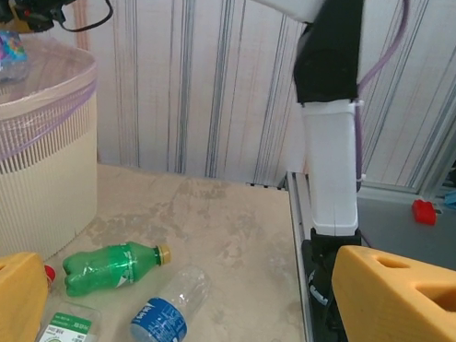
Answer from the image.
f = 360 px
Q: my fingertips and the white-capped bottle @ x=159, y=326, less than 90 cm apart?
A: Yes
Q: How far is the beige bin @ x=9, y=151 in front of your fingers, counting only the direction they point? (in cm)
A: 32.3
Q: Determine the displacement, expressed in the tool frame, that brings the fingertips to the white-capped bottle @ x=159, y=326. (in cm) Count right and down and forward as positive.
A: [-3.1, 33.5, 22.1]
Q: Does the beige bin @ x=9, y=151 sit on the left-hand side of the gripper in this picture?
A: Yes
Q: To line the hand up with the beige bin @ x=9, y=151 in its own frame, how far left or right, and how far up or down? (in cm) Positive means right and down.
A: [-22.2, 14.6]
